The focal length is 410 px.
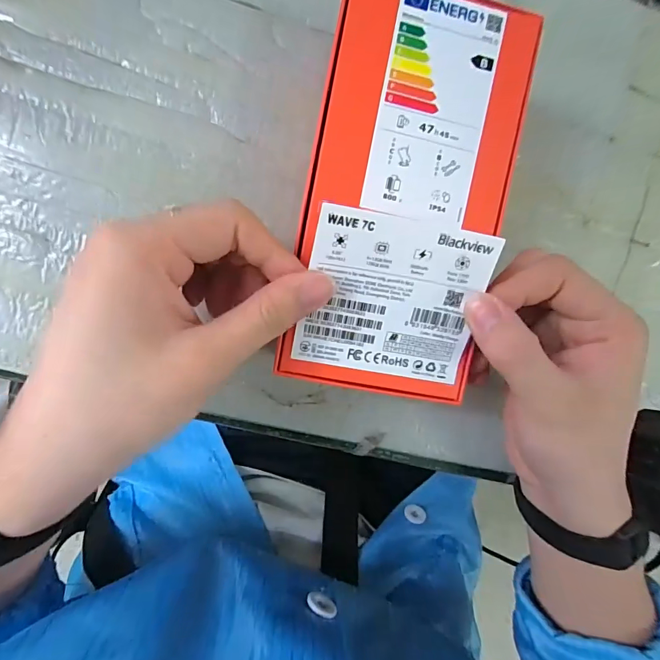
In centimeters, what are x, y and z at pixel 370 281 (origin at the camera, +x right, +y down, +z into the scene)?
(1.8, -2.1, 17.5)

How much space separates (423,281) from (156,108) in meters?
0.172

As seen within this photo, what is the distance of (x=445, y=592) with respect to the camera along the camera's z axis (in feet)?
1.198

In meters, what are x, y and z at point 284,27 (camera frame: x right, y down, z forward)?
(-0.025, -0.166, 0.224)

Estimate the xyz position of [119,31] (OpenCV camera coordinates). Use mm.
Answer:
(-111, -158, 216)

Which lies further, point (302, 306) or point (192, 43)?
point (192, 43)

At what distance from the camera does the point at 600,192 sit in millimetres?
254

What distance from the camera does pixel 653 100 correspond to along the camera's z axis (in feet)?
0.835

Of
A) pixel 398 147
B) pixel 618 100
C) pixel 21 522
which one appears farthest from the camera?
pixel 618 100

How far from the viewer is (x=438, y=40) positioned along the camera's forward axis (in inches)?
7.01

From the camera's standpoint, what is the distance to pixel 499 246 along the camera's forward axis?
6.75 inches

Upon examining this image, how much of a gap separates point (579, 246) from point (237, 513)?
32.4 centimetres

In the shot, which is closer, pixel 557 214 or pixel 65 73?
pixel 65 73

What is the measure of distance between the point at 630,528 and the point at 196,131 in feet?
1.007

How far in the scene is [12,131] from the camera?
0.698 feet

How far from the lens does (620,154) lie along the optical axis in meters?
0.255

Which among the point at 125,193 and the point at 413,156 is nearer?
the point at 413,156

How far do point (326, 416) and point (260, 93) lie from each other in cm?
18.7

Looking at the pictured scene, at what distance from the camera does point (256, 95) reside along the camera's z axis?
0.226 m

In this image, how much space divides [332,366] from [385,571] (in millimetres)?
245

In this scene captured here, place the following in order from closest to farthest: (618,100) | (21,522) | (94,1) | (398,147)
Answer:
1. (21,522)
2. (398,147)
3. (94,1)
4. (618,100)

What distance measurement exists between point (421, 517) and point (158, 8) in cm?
42.0

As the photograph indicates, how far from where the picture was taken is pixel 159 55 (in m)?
0.218
